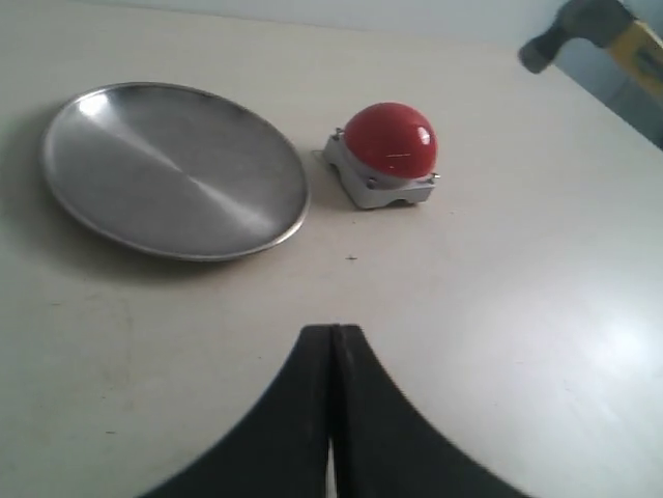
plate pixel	(171, 171)
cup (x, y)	Cup not visible.
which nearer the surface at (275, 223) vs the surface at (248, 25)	The surface at (275, 223).
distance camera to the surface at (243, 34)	58.1 centimetres.
